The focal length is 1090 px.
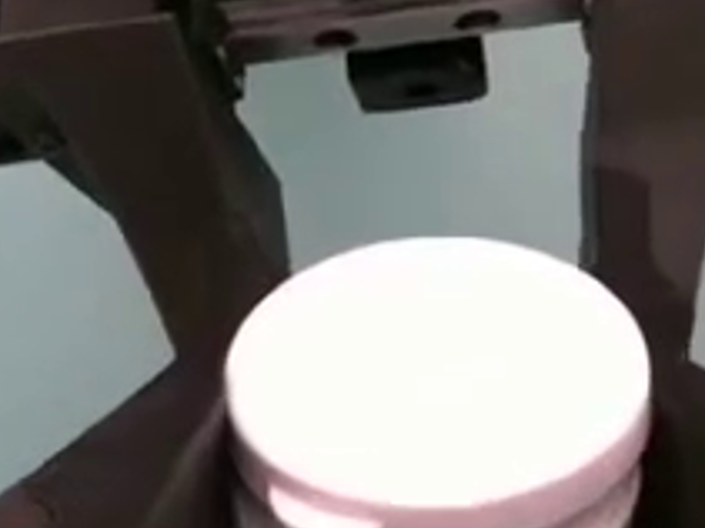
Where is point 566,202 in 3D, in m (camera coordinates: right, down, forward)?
(0.066, -0.020, 0.340)

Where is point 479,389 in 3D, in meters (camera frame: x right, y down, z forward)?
(0.011, 0.010, 0.092)

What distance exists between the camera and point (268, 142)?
358mm

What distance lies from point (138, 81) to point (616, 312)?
62 mm

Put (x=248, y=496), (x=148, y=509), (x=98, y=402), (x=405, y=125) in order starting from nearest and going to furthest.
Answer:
(x=148, y=509), (x=248, y=496), (x=98, y=402), (x=405, y=125)

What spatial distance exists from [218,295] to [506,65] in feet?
0.911

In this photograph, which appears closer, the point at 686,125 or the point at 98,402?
the point at 686,125

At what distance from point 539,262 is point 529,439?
22 mm

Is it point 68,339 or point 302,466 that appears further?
point 68,339

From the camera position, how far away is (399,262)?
0.106m

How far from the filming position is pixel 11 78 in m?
0.128

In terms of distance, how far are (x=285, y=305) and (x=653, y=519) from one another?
3.7 cm

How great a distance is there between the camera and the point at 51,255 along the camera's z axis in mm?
319

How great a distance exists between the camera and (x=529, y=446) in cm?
8.7

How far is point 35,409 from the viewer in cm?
28.0

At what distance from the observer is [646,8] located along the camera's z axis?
4.77 inches

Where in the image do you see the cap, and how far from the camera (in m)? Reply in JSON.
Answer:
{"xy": [439, 385], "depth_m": 0.093}

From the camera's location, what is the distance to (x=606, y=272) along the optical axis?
0.127 metres
